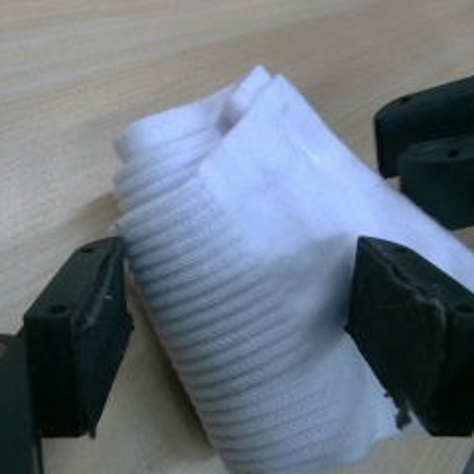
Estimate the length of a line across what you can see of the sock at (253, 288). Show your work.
True size ≈ 6.6 cm
Edges: (169, 357), (384, 182)
Size in pixels = √((384 - 169)² + (357 - 182)²) = 277 px
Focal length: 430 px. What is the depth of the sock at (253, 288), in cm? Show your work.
Depth = focal length · true size / size in pixels = 430 · 6.6 / 277 = 10.2 cm
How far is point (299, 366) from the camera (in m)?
0.099
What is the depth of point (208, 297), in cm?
9.7
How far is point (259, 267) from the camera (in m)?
0.096
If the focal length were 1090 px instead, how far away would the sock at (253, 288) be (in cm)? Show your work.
Depth = focal length · true size / size in pixels = 1090 · 6.6 / 277 = 26.0 cm
